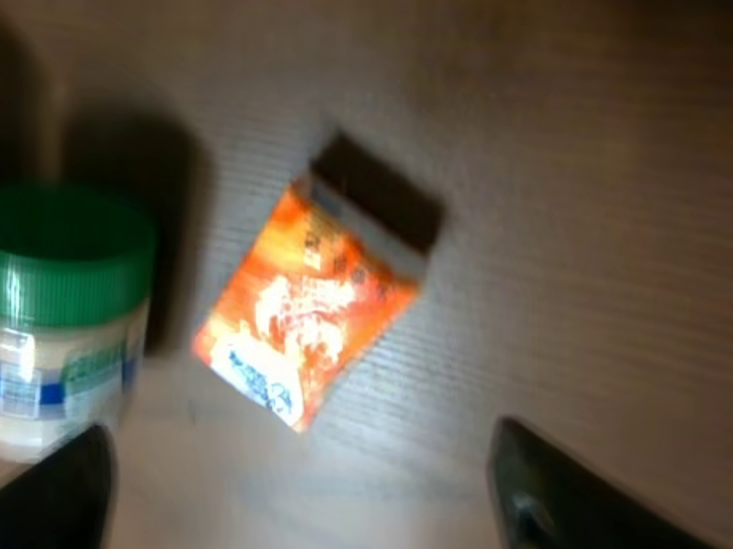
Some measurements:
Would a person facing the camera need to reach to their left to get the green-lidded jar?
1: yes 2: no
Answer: 2
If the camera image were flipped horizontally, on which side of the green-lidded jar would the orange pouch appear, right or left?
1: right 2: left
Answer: 2
